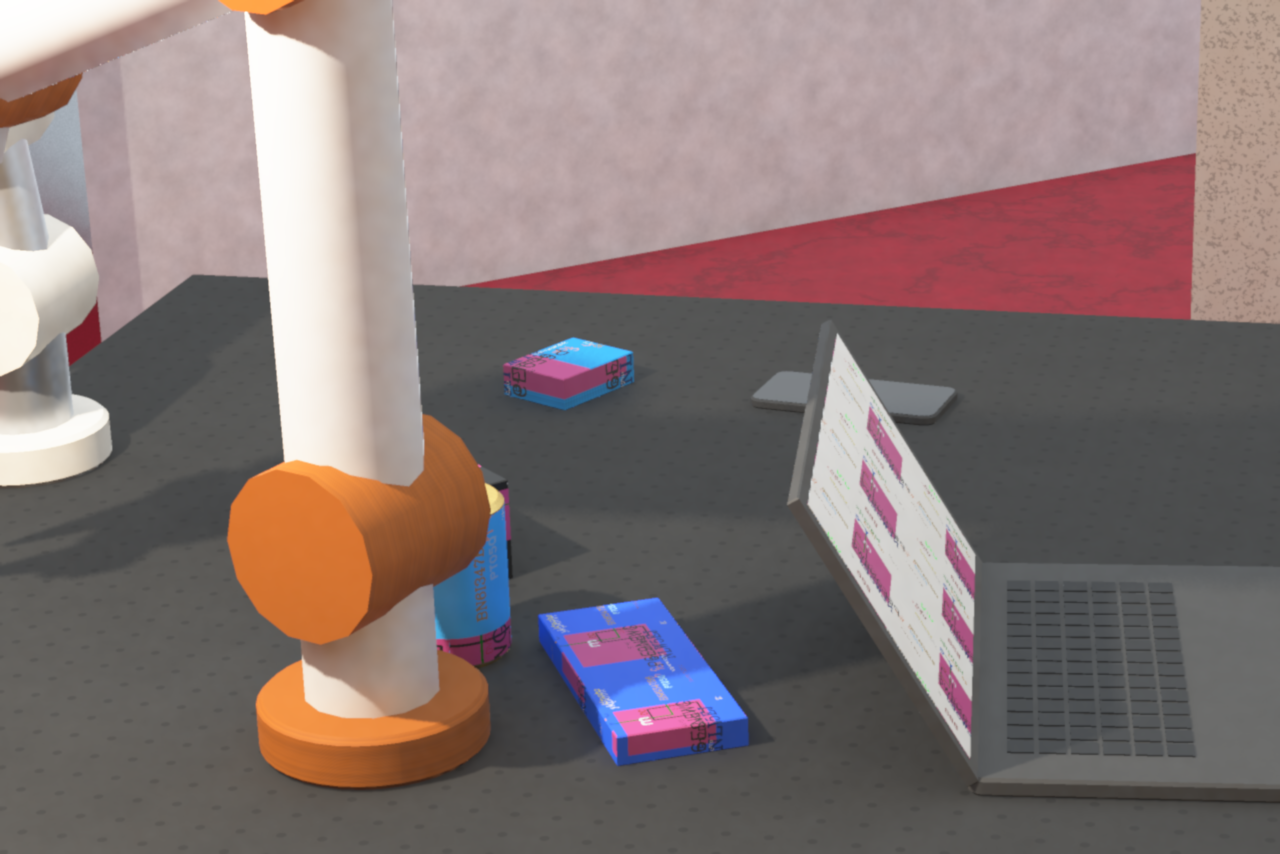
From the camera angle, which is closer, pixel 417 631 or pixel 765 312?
pixel 417 631

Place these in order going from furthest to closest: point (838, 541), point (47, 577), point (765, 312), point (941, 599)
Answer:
point (765, 312), point (47, 577), point (941, 599), point (838, 541)

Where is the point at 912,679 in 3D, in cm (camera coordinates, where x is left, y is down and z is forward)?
(-15.9, 14.7, 170.7)

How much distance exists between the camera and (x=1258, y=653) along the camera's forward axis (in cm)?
187.6

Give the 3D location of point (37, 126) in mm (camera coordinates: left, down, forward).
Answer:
(463, -231, 2252)

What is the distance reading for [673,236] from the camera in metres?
5.131

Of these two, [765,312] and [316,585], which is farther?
[765,312]

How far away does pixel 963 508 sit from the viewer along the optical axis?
2162mm

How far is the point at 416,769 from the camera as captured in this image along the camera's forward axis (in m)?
1.762

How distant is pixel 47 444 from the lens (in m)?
2.261

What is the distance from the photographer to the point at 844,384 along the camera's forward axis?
1923 millimetres

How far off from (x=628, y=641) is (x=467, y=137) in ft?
10.032

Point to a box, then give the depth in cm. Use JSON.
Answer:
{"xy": [568, 373], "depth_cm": 239.8}

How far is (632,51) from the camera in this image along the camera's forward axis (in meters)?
4.987

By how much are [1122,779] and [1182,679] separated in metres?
0.145

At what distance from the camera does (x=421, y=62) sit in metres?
4.809

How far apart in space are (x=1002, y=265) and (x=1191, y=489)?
2813 mm

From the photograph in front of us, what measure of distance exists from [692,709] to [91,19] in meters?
0.551
